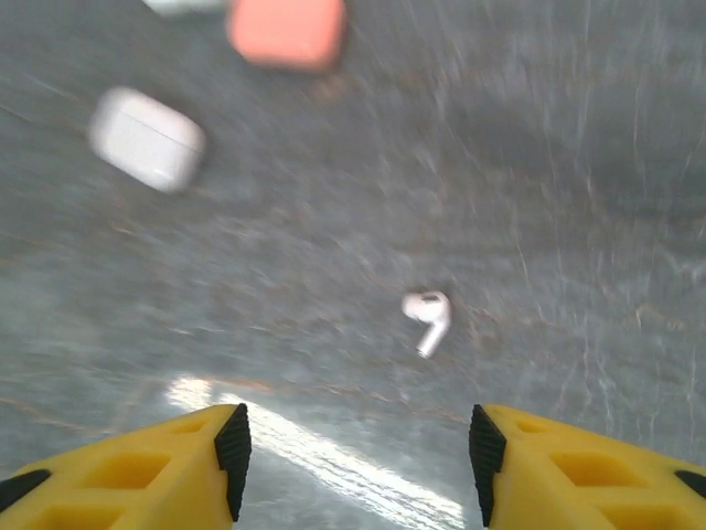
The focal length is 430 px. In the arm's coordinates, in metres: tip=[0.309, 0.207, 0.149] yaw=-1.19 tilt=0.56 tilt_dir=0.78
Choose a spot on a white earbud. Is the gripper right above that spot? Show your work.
White earbud: pixel (430, 308)
Spot straight below the gripper: (417, 344)
Offset right in the picture ≈ 0.007 m
Offset up in the picture ≈ 0.019 m
Picture right, in the arm's axes = (cos(yaw), sin(yaw)) = (cos(-1.19), sin(-1.19)) = (0.372, -0.928)
Picture up, in the arm's axes = (-sin(yaw), cos(yaw)) = (0.928, 0.372)
Move = offset right · picture right + offset up · picture up = 0.007 · (0.372, -0.928) + 0.019 · (0.928, 0.372) = (0.020, 0.001) m
Goal = tip + move = (0.309, 0.207) + (0.020, 0.001) = (0.329, 0.208) m
Distance to move = √(0.020² + 0.001²) = 0.02002 m
Lined up (within 0.02 m)? 0.02002 ≥ 0.02, so no
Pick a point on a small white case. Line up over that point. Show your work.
Small white case: pixel (138, 135)
Spot straight below the gripper: (417, 344)
Offset right in the picture ≈ -0.152 m
Offset up in the picture ≈ 0.114 m
Picture right, in the arm's axes = (cos(yaw), sin(yaw)) = (cos(-1.19), sin(-1.19)) = (0.372, -0.928)
Picture up, in the arm's axes = (-sin(yaw), cos(yaw)) = (0.928, 0.372)
Move = offset right · picture right + offset up · picture up = -0.152 · (0.372, -0.928) + 0.114 · (0.928, 0.372) = (0.049, 0.183) m
Goal = tip + move = (0.309, 0.207) + (0.049, 0.183) = (0.358, 0.390) m
Distance to move = √(0.049² + 0.183²) = 0.189 m
Lined up to begin with (within 0.02 m)? 0.189 ≥ 0.02, so no
